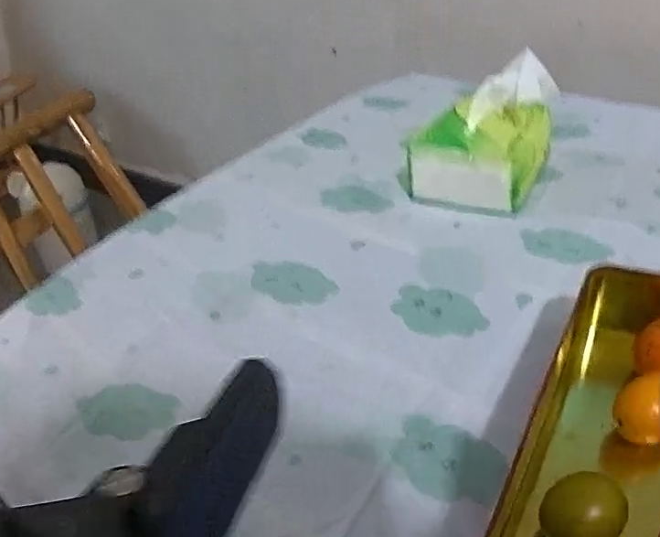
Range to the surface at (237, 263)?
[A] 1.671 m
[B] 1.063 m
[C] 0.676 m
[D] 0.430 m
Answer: [D]
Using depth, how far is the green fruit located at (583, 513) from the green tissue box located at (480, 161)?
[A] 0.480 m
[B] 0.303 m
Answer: [B]
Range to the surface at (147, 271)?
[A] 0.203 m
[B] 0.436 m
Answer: [B]
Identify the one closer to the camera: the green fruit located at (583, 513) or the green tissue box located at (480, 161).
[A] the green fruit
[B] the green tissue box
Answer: [A]
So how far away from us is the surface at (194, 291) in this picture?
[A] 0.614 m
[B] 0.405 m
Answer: [B]
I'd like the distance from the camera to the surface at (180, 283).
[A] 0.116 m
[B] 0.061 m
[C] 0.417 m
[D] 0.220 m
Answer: [C]
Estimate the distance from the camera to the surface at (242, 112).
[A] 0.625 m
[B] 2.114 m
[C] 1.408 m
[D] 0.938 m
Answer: [C]
